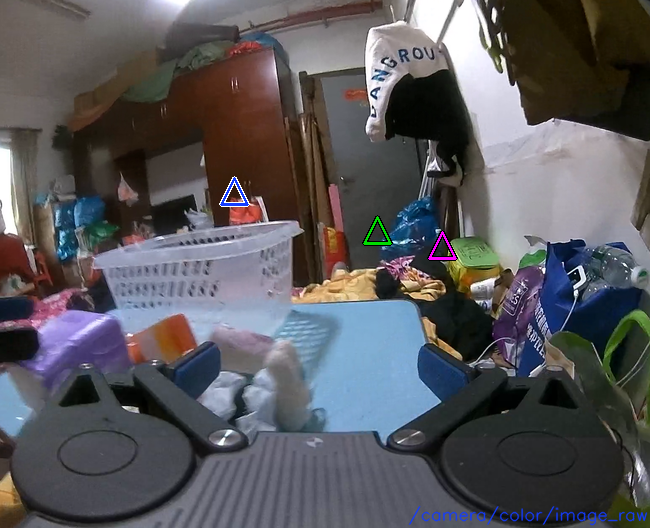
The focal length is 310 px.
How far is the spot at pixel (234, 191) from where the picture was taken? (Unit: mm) 2592 millimeters
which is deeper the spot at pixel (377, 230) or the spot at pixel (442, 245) the spot at pixel (377, 230)
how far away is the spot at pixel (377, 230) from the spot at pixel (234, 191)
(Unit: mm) 1309 millimeters
